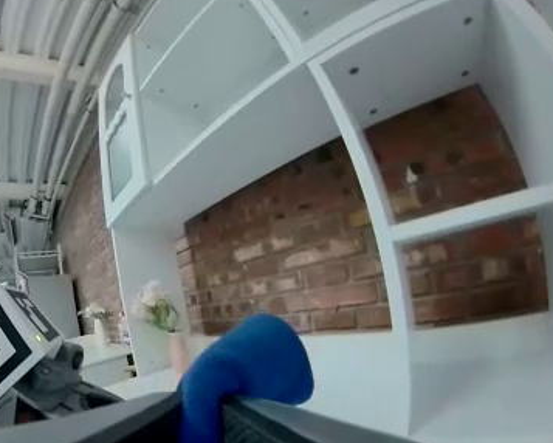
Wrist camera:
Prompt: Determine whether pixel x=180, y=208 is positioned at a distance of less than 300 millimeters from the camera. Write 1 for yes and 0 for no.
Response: 0

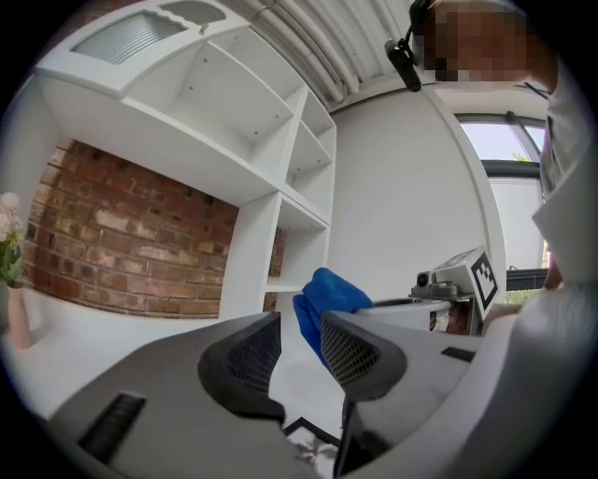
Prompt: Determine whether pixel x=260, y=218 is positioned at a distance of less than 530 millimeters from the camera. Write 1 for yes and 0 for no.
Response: 1

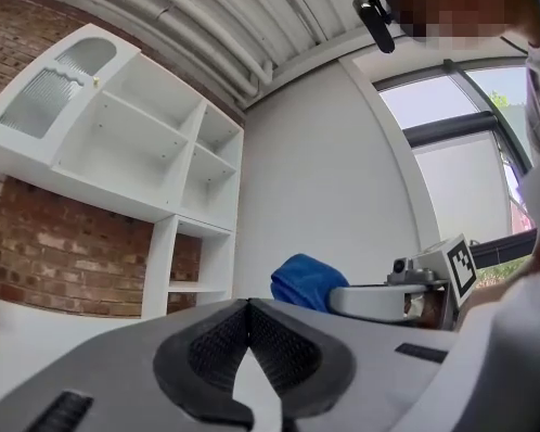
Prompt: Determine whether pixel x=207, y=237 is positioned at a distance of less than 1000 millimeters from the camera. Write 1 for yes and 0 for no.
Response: 1

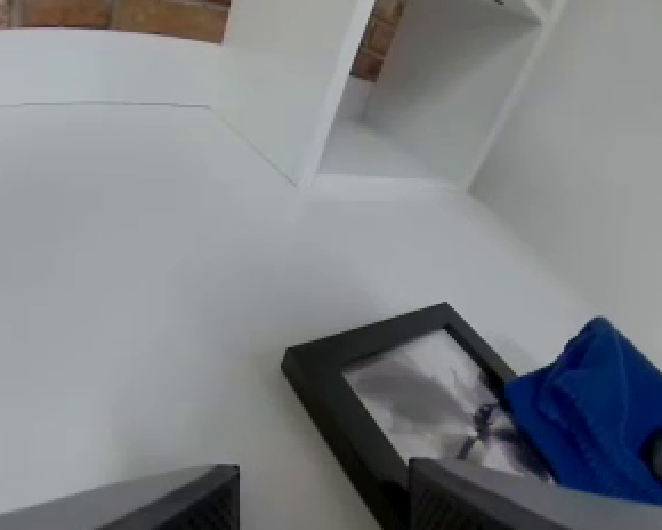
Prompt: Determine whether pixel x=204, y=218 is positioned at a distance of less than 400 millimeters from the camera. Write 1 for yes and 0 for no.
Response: 1

